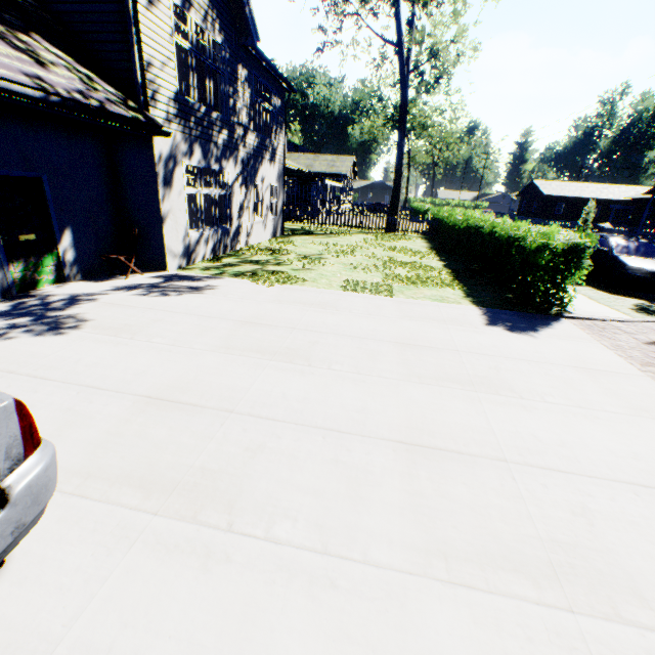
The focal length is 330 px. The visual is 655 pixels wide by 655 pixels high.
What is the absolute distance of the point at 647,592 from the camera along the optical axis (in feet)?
7.04

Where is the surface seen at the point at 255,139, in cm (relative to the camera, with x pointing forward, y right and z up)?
(1323, -291, 758)

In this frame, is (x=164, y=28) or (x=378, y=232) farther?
(x=378, y=232)

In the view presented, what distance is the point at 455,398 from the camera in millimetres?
4117

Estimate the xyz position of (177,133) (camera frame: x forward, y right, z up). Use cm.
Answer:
(857, -392, 508)

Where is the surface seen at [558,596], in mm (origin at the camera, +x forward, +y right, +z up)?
(2084, 1469, -1710)

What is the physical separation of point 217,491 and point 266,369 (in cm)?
197

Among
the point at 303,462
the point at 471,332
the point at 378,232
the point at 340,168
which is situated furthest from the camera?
the point at 340,168

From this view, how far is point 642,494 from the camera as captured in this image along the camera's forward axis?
2.89 meters

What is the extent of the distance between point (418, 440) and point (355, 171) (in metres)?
46.0

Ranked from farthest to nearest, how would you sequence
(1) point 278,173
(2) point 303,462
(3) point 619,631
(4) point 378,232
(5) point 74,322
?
(4) point 378,232, (1) point 278,173, (5) point 74,322, (2) point 303,462, (3) point 619,631

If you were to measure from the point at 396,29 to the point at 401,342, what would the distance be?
2193 centimetres

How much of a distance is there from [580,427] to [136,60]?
397 inches

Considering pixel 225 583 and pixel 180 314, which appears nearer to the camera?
pixel 225 583

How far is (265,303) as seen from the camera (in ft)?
23.1

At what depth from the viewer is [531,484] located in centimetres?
291

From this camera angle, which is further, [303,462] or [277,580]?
[303,462]

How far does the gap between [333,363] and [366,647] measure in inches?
126

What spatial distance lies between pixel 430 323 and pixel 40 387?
609 cm

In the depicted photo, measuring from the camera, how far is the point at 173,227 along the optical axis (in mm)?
8906

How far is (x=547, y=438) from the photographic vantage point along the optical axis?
352cm

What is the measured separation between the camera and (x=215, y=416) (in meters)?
3.48

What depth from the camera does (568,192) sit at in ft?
161
